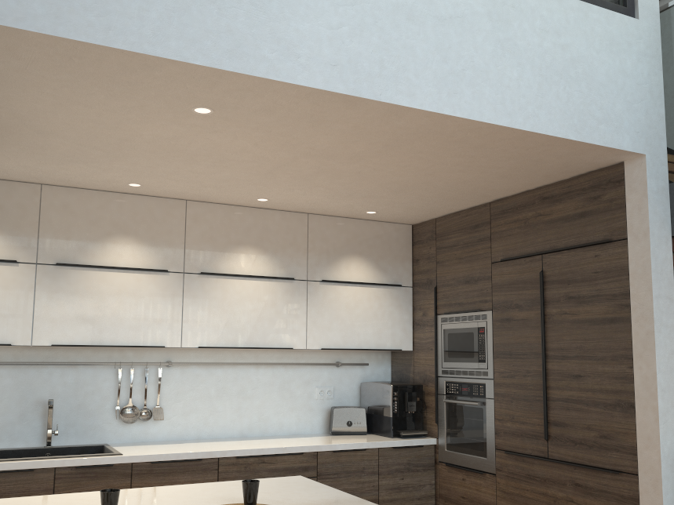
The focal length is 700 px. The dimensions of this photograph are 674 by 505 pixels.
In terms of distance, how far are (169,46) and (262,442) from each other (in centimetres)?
285

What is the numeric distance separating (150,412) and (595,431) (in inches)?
107

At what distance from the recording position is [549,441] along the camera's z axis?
12.6ft

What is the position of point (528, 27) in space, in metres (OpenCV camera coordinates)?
(0.87, -1.02, 3.17)

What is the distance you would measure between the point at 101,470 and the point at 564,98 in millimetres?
3068

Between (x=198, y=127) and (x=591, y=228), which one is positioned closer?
(x=198, y=127)

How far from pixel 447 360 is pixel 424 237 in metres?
1.15

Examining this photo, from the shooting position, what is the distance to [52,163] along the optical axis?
3.67 m

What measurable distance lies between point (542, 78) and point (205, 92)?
152cm

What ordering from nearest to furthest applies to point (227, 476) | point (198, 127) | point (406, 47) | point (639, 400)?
1. point (406, 47)
2. point (198, 127)
3. point (639, 400)
4. point (227, 476)

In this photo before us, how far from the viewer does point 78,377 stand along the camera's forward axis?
4345mm

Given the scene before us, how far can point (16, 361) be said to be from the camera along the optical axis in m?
4.20

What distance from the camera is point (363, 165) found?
3651mm

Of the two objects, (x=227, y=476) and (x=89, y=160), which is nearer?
(x=89, y=160)

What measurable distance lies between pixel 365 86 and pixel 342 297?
2.38 metres

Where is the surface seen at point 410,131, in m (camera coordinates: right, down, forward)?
(0.33, -0.54, 3.10)

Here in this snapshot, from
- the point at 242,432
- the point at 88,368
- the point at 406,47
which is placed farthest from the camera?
the point at 242,432

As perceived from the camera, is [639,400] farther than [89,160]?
No

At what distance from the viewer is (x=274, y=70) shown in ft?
8.37

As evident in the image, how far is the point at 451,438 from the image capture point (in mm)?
6123

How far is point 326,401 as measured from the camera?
5.09 metres

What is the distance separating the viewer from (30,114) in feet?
9.60

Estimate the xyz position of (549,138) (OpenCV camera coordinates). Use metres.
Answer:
(0.97, -0.52, 3.19)
